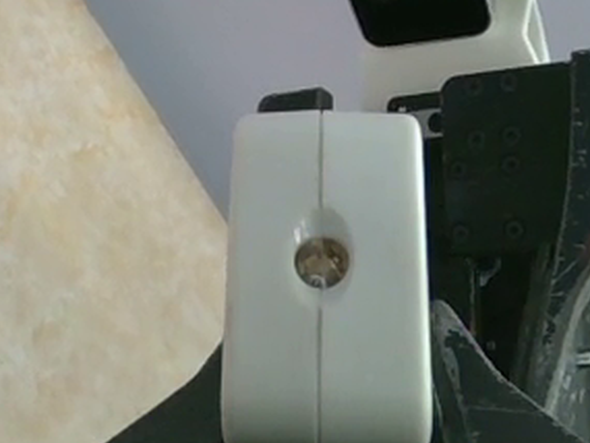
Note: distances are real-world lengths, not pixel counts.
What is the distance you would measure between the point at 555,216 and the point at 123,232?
52.3 centimetres

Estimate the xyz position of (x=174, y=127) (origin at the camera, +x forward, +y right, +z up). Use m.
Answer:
(0.910, -0.119, 0.095)

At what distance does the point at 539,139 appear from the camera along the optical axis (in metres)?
0.233

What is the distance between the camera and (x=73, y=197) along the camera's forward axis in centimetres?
67.5

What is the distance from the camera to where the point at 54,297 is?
1.984 ft

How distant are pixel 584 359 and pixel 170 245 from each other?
1.950ft

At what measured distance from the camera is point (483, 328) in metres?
0.231

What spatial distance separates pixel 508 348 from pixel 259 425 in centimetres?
15.0

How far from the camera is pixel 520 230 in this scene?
0.756ft

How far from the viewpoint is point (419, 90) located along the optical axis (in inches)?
10.71

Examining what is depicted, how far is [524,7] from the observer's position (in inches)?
10.34

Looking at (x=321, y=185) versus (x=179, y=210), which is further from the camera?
(x=179, y=210)

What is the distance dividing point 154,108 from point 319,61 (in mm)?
178

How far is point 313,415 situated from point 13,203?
56.0 centimetres

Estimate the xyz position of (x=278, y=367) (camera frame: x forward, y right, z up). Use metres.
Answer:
(0.086, -0.001, -0.014)

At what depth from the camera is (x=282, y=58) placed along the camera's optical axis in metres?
0.864

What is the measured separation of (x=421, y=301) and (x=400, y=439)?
1.3 cm

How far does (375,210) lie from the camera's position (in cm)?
8.9

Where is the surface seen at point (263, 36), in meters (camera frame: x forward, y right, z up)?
(0.861, -0.028, 0.178)
